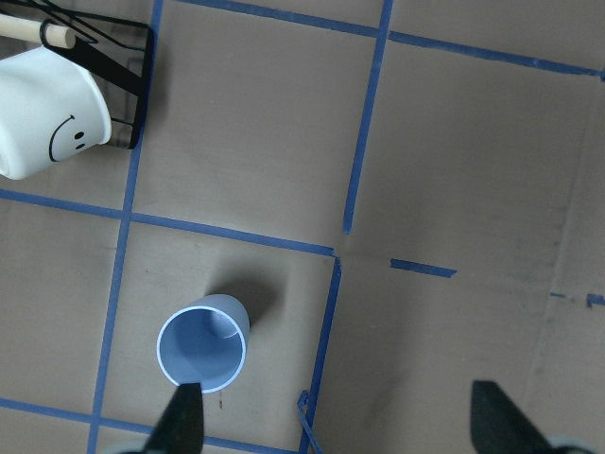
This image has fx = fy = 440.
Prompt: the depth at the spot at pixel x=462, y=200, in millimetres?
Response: 476

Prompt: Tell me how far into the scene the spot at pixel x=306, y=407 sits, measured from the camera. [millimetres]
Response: 495

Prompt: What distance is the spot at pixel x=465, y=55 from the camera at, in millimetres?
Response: 464

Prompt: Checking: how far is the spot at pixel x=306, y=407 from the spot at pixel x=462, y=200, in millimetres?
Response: 289

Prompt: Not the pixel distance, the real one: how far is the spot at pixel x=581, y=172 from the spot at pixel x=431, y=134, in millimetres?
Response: 169

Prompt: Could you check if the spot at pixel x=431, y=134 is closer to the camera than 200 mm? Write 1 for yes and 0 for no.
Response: 0

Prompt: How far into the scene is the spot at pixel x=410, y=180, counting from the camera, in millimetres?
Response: 475

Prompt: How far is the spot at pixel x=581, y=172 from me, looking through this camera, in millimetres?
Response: 473

